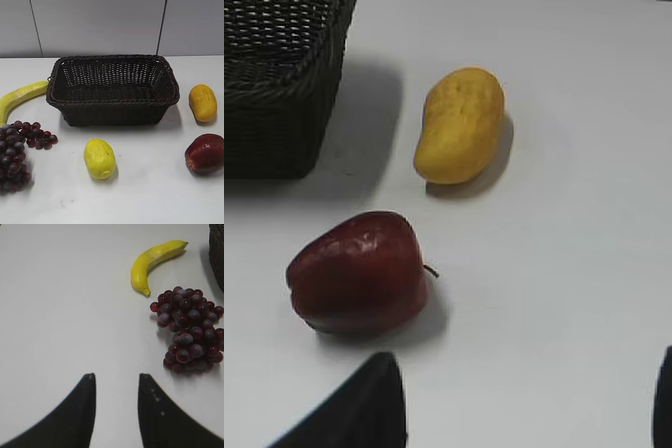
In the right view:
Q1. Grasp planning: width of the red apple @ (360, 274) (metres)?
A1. ~0.078 m

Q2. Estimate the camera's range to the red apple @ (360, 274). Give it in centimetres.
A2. ~33.8 cm

